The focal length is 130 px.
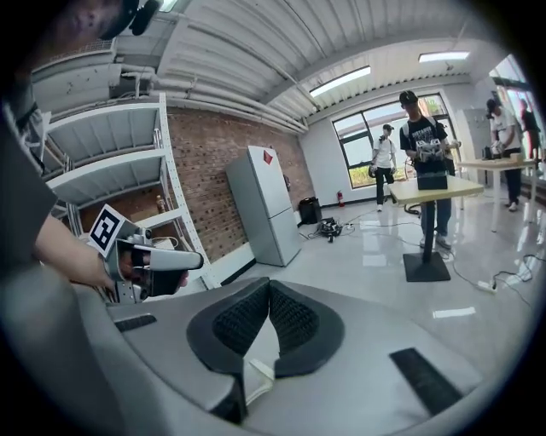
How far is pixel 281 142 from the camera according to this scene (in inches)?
118.60

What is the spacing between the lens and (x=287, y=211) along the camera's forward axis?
169.8 cm

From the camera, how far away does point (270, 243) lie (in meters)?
1.570

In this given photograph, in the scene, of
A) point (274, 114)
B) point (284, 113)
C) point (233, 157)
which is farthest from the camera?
point (284, 113)

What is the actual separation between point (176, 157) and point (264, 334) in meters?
1.984

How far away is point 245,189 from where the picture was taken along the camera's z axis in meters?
1.547

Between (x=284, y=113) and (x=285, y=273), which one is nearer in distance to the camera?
(x=285, y=273)

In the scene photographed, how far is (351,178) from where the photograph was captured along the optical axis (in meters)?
3.462

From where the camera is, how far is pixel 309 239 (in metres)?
2.145

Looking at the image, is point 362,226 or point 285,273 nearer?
point 285,273

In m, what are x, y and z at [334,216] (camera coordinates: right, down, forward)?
(1.563, 0.012, 2.917)

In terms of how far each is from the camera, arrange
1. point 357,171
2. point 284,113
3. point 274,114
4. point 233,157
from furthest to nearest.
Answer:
point 357,171, point 284,113, point 274,114, point 233,157

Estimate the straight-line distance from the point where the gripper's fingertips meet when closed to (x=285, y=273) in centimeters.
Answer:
149.1

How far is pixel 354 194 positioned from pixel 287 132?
2.678 metres

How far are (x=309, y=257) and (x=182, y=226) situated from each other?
1583 mm

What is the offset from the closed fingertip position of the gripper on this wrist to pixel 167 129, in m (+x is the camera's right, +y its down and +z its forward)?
(-0.712, -0.662, 0.556)

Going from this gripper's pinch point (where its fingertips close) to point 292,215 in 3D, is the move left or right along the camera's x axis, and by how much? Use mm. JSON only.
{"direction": "right", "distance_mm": 314}

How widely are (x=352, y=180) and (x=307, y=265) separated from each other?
10.914 feet

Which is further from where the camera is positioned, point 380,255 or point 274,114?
point 274,114

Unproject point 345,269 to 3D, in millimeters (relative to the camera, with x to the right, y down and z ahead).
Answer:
(771, 542, 1146)

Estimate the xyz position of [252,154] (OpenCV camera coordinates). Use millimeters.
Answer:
(-189, -688, 1350)

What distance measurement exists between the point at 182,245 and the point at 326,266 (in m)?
1.546

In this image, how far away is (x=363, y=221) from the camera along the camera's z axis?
2069mm

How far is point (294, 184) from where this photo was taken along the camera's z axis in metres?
3.192

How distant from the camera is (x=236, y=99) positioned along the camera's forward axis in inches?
60.30

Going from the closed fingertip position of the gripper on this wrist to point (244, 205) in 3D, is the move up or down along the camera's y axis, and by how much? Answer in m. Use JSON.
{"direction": "up", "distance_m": 0.192}

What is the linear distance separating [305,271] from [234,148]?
2.065 metres
